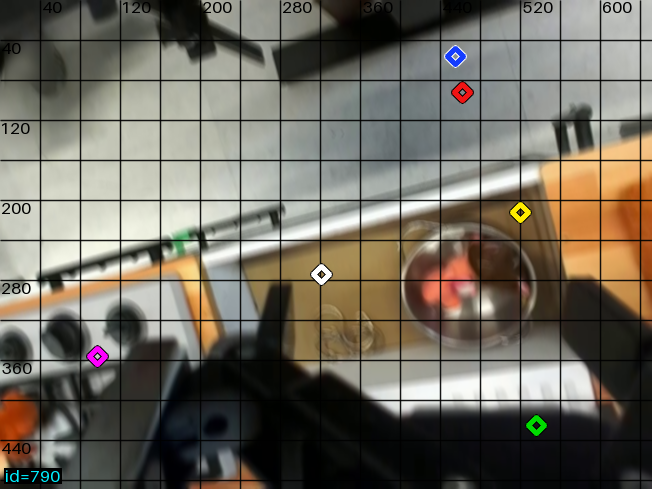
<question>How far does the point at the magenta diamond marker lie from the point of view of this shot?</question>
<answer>0.533 meters</answer>
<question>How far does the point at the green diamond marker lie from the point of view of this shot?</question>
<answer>0.090 meters</answer>
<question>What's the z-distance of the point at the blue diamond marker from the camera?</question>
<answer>0.918 meters</answer>
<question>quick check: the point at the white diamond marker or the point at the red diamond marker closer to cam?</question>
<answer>The point at the white diamond marker</answer>
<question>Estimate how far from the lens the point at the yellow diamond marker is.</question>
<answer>0.470 meters</answer>
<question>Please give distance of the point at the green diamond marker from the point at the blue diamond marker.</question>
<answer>0.935 meters</answer>
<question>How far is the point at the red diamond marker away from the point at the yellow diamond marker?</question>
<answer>0.526 meters</answer>
